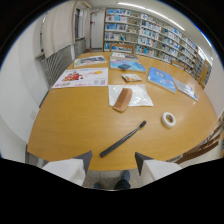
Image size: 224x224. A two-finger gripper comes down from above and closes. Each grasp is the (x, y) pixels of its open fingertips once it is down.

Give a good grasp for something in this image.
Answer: [[111, 136], [123, 153]]

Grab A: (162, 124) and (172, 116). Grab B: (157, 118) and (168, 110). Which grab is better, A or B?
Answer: A

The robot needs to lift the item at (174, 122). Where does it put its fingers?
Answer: [[161, 112], [175, 127]]

